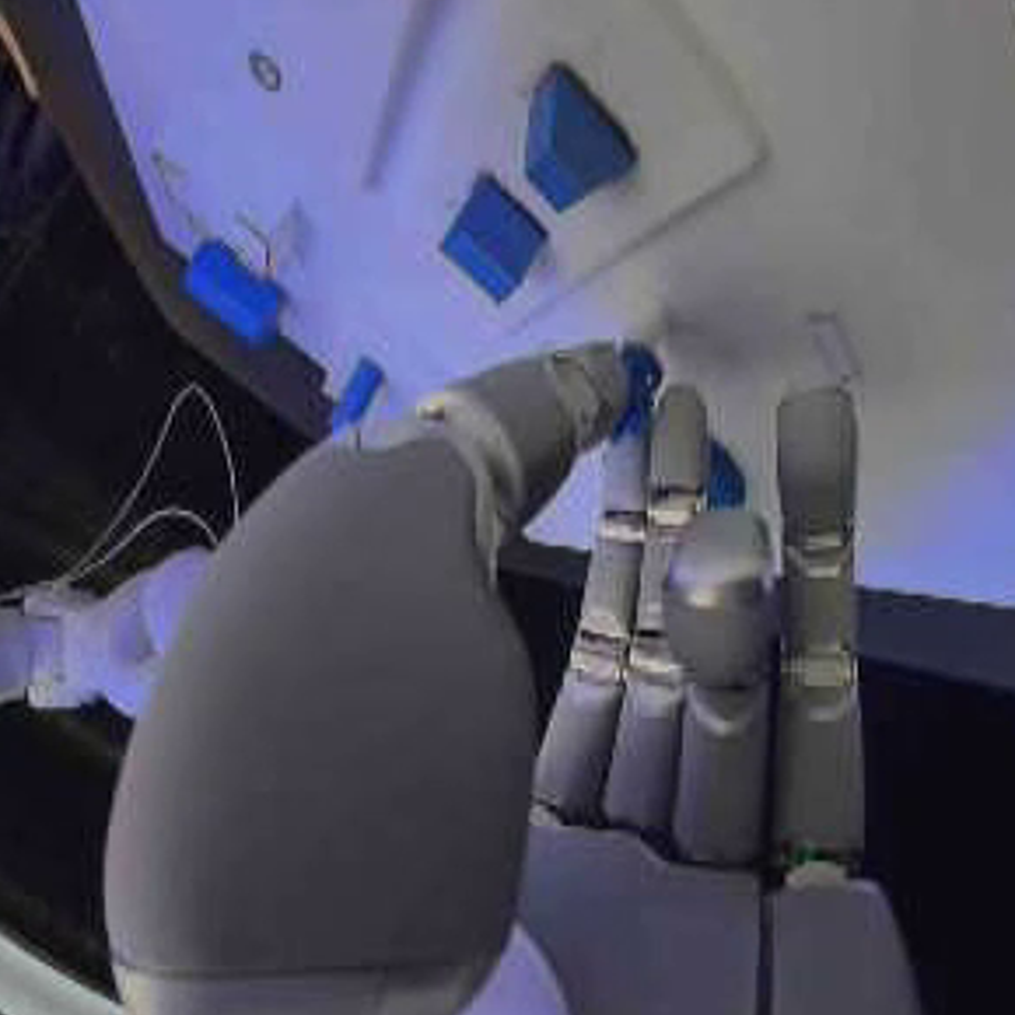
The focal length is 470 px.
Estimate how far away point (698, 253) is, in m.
0.10
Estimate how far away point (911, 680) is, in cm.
21.6
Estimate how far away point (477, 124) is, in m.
0.10
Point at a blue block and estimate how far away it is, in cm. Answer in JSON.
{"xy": [491, 239], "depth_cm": 10.7}
